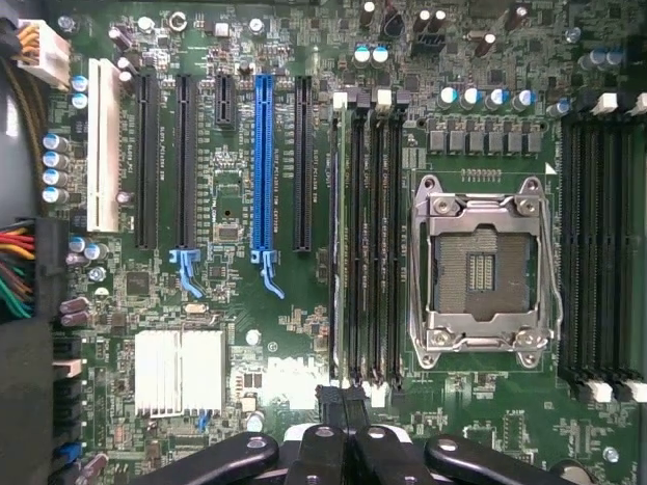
- How far into the scene is the CPU socket at (480, 268), counting from the camera? Measure in centimetres. Answer in JSON.
- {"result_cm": 21.7}
- What is the distance between the camera and the surface at (472, 102)? Measure in centimetres. Answer in JSON.
- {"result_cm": 21.2}
- need distance the white finned heatsink at (179, 371) to the CPU socket at (480, 268)
Measure in centimetres. Answer in JSON.
- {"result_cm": 16.6}
